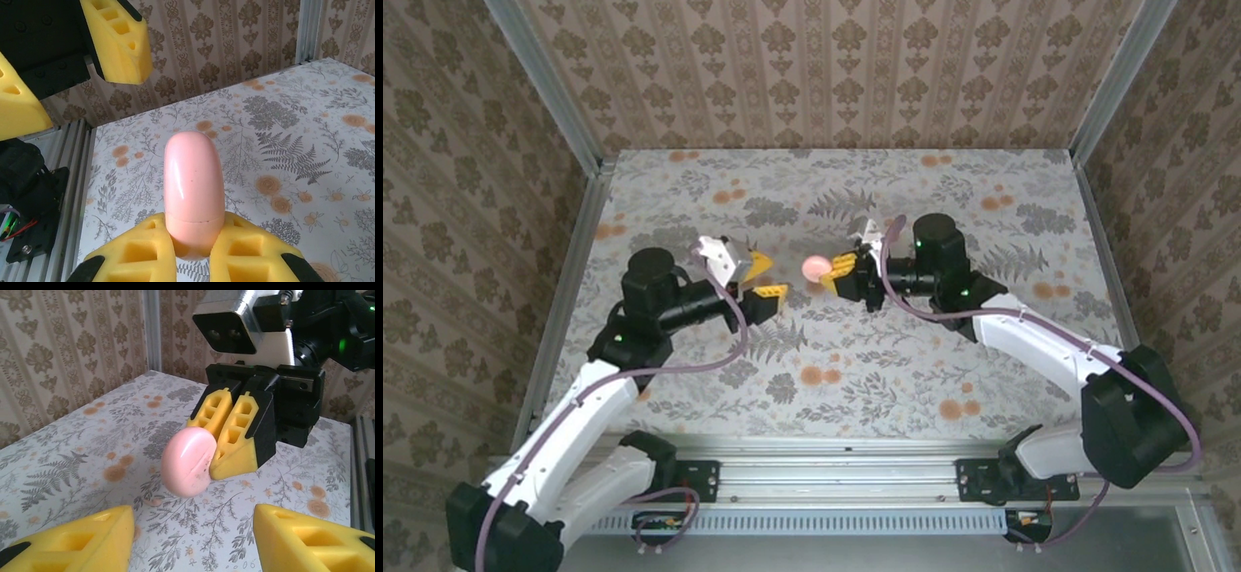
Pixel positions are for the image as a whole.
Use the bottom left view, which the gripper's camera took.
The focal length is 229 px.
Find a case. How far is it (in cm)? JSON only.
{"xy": [188, 462], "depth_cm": 14.6}
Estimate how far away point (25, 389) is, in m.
0.536
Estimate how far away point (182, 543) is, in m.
0.359
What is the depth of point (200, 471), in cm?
15.3
